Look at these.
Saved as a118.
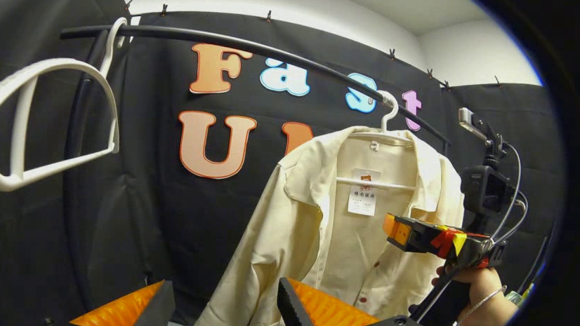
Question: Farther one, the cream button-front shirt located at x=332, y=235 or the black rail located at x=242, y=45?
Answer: The cream button-front shirt.

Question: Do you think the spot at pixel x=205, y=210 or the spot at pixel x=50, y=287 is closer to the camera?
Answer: The spot at pixel x=50, y=287.

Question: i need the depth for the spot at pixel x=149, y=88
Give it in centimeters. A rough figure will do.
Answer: 89 centimeters.

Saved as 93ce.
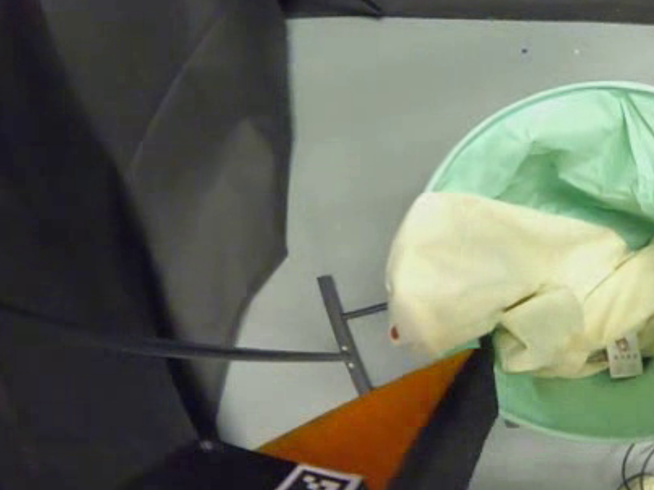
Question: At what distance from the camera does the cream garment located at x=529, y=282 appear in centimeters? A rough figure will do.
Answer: 60 centimeters.

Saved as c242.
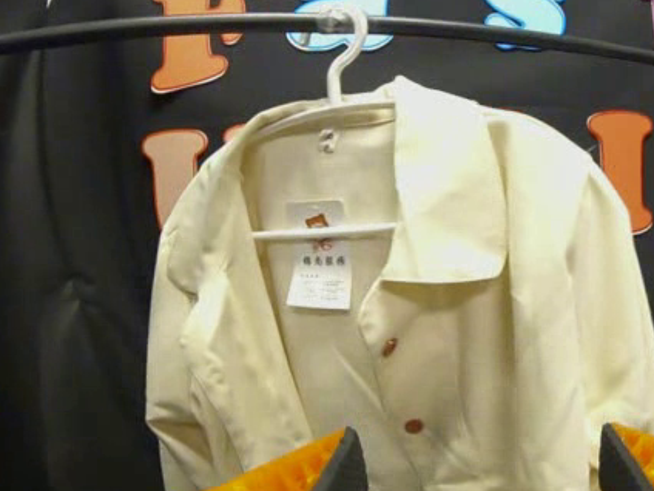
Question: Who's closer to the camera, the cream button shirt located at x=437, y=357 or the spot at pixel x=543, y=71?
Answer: The cream button shirt located at x=437, y=357.

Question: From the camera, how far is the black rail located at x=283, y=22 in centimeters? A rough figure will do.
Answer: 36 centimeters.

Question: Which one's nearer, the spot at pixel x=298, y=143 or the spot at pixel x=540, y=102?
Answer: The spot at pixel x=298, y=143.

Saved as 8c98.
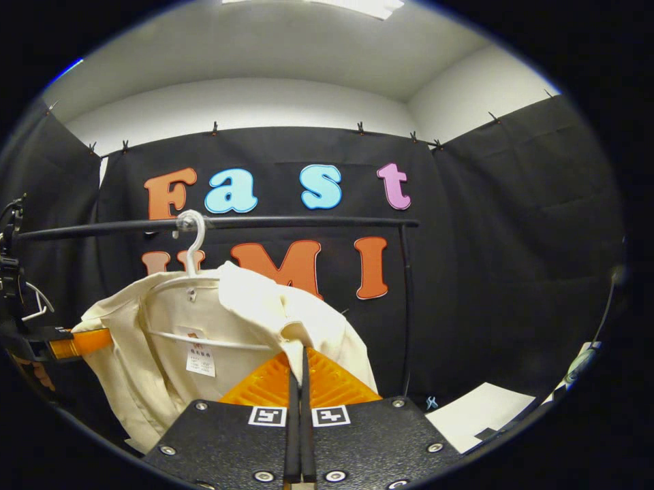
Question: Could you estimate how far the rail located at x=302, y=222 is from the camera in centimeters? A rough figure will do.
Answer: 34 centimeters.

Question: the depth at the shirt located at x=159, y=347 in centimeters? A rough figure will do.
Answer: 24 centimeters.

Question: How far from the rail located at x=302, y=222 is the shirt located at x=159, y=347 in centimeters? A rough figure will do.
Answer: 34 centimeters.

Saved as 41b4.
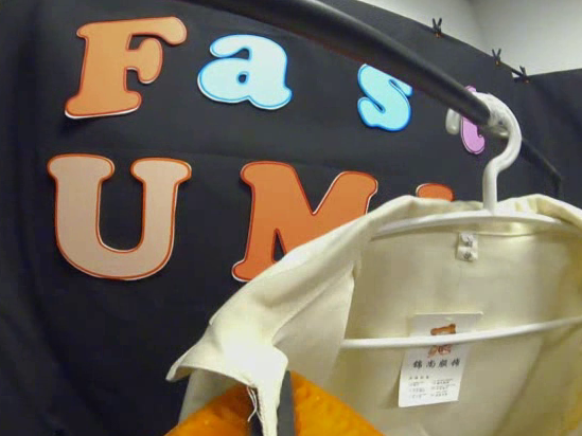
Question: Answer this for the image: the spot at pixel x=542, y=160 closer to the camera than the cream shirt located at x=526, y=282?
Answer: No.

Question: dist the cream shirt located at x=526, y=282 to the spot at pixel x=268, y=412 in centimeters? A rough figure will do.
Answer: 22 centimeters.

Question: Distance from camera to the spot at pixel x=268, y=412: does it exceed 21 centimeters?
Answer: No.

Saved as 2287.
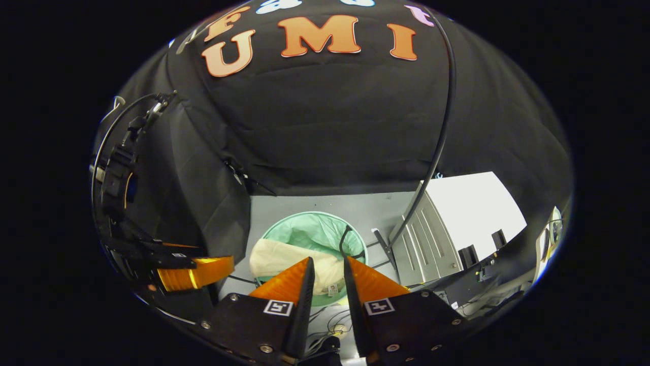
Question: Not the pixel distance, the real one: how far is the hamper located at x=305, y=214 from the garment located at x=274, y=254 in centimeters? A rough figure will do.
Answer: 23 centimeters.

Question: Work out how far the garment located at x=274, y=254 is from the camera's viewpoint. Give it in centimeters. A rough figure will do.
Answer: 59 centimeters.

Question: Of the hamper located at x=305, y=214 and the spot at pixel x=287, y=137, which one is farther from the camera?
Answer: The spot at pixel x=287, y=137.

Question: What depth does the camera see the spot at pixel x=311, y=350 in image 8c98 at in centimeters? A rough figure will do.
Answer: 13 centimeters.

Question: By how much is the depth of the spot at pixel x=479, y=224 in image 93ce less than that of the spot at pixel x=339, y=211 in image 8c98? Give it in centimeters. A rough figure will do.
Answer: 49 centimeters.

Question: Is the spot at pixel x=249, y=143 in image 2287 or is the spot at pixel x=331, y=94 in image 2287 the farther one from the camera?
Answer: The spot at pixel x=249, y=143 in image 2287.

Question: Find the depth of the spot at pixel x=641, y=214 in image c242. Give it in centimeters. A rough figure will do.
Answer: 101 centimeters.

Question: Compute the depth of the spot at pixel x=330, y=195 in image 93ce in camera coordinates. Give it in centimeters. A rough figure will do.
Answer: 115 centimeters.

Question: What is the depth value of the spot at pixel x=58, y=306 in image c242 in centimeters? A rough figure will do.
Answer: 107 centimeters.

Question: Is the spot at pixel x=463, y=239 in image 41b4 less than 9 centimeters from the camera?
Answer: No.

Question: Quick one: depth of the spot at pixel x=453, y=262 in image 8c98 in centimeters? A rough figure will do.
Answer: 123 centimeters.

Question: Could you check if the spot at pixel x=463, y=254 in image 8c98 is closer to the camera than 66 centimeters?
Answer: No.

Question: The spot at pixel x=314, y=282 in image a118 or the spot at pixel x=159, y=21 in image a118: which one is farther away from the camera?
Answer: The spot at pixel x=159, y=21 in image a118.

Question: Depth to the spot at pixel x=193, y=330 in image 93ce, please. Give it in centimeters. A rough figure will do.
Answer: 101 centimeters.

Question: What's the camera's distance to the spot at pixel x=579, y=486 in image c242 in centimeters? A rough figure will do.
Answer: 26 centimeters.

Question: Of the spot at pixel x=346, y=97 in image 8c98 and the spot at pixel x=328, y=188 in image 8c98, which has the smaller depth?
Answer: The spot at pixel x=328, y=188 in image 8c98.

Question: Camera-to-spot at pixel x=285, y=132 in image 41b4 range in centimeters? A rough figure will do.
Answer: 87 centimeters.

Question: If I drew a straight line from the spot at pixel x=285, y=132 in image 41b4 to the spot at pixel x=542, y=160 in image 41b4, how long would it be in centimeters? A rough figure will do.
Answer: 65 centimeters.

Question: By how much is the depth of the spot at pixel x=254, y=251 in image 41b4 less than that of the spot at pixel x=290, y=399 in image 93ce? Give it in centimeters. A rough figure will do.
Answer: 22 centimeters.

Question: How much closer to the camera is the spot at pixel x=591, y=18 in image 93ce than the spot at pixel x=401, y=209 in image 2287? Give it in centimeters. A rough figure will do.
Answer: 25 centimeters.

